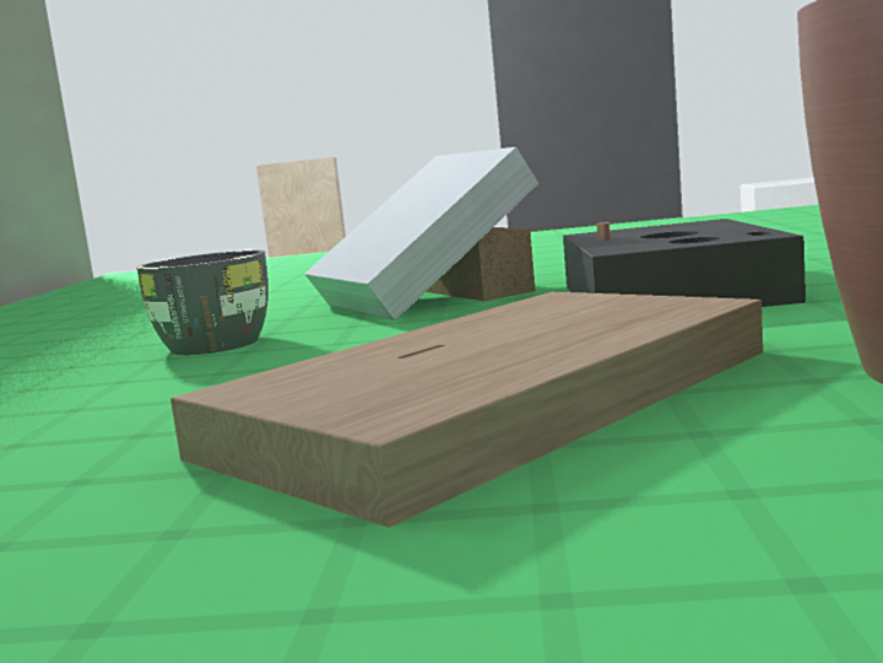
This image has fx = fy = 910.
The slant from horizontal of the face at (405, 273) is 90 degrees.
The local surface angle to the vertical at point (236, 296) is 6 degrees.
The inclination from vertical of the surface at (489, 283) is 0 degrees.
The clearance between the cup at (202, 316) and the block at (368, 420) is 15.4 centimeters.
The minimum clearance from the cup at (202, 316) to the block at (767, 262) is 18.5 centimeters.
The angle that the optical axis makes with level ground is 11 degrees.
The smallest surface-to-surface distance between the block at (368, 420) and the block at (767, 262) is 3.3 centimeters.
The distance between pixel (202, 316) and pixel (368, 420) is 26.9 centimeters.
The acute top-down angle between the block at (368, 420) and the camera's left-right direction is 45 degrees.
